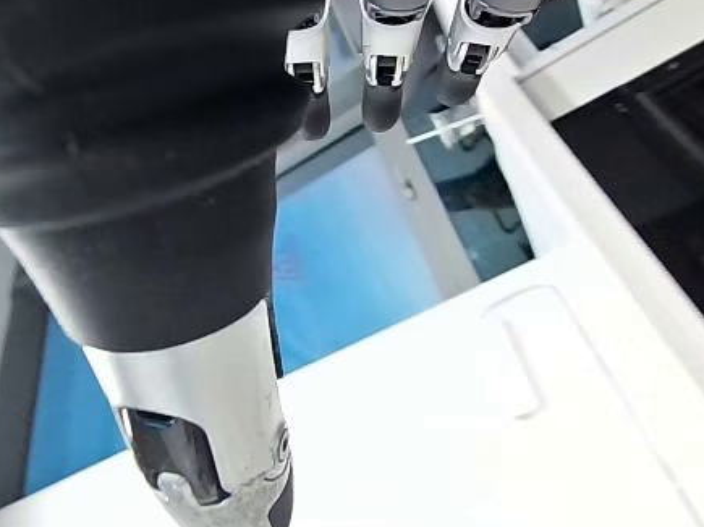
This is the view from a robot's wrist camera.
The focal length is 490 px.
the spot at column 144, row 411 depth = 6.6 cm
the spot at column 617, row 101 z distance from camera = 68.6 cm
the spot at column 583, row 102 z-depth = 70.4 cm
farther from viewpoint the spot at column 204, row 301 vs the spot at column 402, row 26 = The spot at column 402, row 26
